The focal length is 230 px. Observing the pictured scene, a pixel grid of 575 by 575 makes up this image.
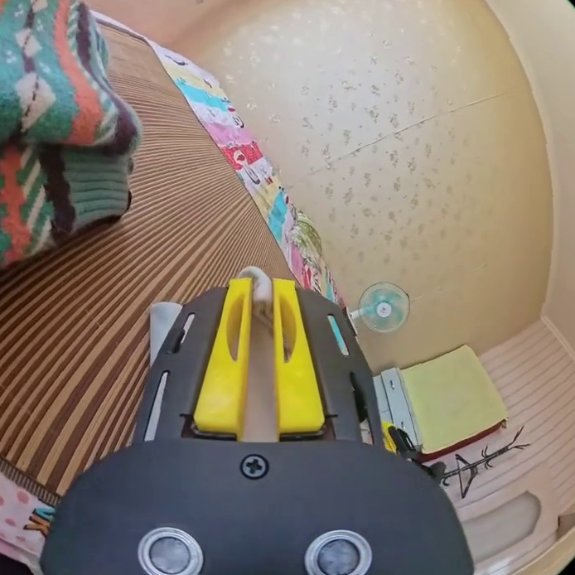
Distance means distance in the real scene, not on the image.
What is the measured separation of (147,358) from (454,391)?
118.10 inches

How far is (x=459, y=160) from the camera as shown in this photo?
1.419m

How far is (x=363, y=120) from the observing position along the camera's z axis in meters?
1.358

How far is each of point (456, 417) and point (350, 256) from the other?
81.60 inches

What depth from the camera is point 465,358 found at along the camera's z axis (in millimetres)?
2347

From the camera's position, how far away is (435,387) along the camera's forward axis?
2282 millimetres

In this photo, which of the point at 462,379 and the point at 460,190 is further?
the point at 462,379

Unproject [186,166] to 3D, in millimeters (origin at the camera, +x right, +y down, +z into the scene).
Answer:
(-259, -318, 532)

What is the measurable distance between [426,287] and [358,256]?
2.649 ft

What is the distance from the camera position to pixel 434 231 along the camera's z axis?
1752mm

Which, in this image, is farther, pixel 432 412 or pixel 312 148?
pixel 432 412

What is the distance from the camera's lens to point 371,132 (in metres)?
1.399

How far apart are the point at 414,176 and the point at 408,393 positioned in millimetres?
2243

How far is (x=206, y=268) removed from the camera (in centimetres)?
45.5

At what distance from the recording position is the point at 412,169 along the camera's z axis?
4.944 ft

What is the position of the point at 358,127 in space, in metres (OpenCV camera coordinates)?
(0.517, -1.111, 1.384)

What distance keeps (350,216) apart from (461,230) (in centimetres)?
106.6

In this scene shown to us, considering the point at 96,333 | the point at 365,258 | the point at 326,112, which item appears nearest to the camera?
the point at 96,333

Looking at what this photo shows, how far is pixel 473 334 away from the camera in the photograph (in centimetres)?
237.7

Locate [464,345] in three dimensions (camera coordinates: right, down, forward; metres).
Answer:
(2.271, 0.724, 2.475)

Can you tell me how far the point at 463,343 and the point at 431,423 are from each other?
1108 millimetres

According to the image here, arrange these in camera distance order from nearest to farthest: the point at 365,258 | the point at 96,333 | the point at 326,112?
the point at 96,333 < the point at 326,112 < the point at 365,258

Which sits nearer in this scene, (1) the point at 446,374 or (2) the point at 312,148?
(2) the point at 312,148
